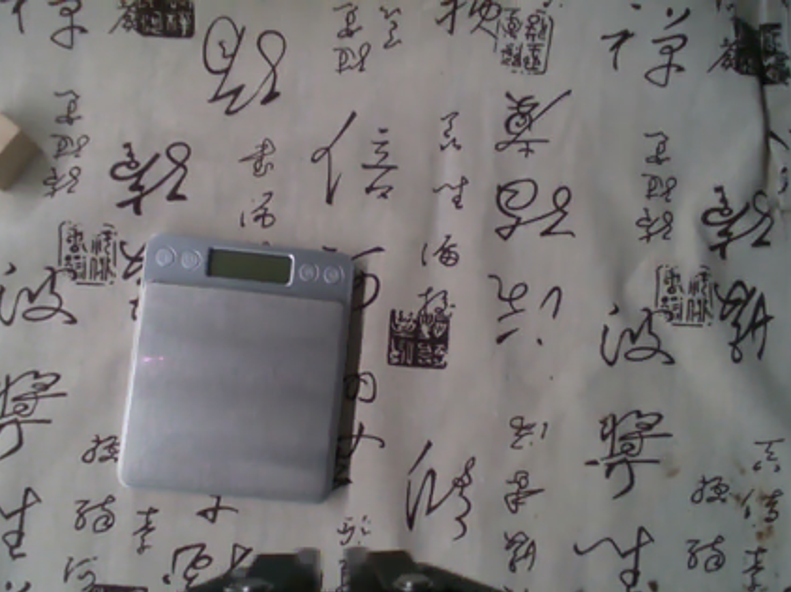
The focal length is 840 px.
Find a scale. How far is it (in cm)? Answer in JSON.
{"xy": [244, 302], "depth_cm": 42.0}
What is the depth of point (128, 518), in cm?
42.0
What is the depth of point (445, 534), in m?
0.424
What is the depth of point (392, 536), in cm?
42.2
